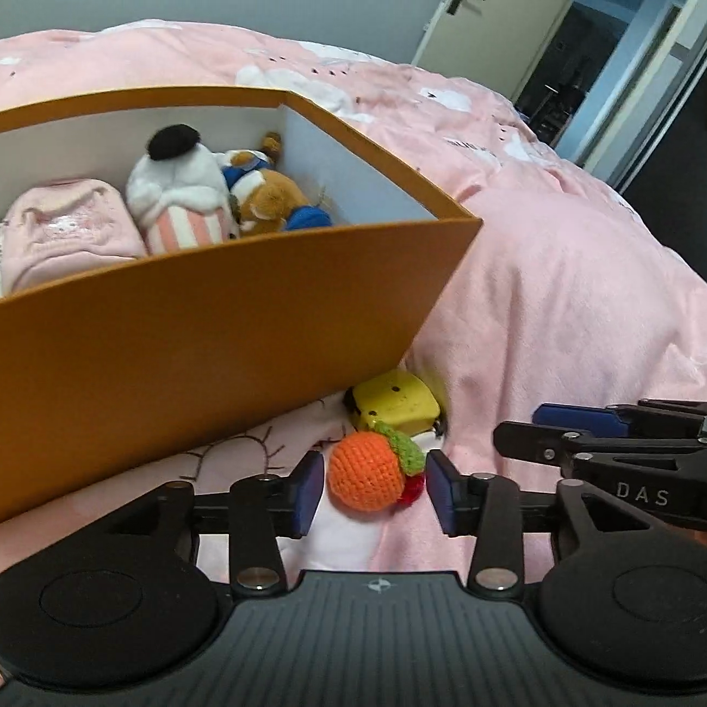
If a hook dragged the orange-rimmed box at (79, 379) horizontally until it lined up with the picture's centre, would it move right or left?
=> right
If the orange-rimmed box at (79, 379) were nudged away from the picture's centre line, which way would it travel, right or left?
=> left
